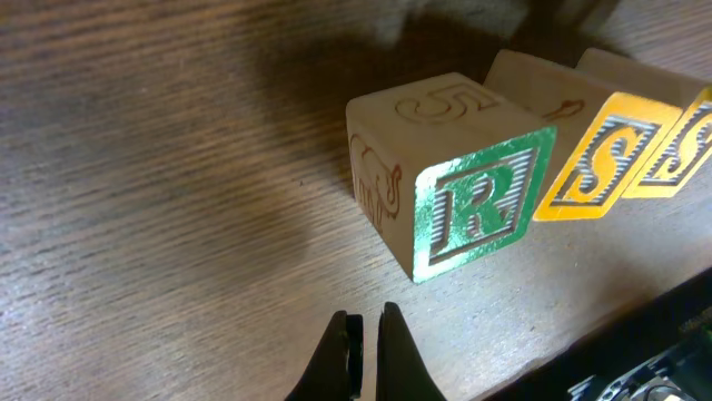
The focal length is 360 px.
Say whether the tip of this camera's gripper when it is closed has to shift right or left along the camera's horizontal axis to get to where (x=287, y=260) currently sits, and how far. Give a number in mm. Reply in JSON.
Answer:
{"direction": "left", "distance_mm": 18}

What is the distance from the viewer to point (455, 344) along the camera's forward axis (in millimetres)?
180

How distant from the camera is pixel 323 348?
0.07 m

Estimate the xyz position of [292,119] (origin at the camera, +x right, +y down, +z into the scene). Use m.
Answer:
(-0.014, -0.017, 0.077)

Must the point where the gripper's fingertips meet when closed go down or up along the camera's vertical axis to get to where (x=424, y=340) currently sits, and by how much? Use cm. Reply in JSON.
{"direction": "down", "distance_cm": 2.9}

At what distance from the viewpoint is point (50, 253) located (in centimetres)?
7.2

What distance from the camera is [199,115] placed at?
0.07 metres

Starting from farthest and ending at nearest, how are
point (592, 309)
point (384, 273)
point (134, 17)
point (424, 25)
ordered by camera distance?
1. point (592, 309)
2. point (384, 273)
3. point (424, 25)
4. point (134, 17)

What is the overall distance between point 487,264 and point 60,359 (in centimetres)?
14.0

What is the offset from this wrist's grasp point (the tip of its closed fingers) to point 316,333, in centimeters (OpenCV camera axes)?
(-1.3, 1.2, 3.0)

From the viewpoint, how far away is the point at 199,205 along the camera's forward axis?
8.0 centimetres

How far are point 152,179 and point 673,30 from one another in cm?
15.1

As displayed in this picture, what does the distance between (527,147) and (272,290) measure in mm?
76

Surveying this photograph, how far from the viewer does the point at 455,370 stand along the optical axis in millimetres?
201

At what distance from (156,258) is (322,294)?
50 millimetres

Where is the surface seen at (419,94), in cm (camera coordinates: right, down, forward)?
(1.4, -2.3, 7.8)

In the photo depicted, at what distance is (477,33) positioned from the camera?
0.273 ft

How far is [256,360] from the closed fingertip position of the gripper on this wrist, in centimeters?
4.6

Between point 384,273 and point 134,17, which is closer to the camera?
point 134,17

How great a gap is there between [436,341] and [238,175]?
131mm

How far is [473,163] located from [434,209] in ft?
0.04

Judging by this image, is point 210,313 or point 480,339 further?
point 480,339

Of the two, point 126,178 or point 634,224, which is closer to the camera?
point 126,178

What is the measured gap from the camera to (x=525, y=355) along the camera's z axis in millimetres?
238

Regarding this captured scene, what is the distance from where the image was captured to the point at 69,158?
0.06 metres

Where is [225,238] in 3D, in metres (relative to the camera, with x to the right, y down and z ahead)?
(-0.032, 0.009, 0.087)

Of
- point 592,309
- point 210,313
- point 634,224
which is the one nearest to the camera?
point 210,313
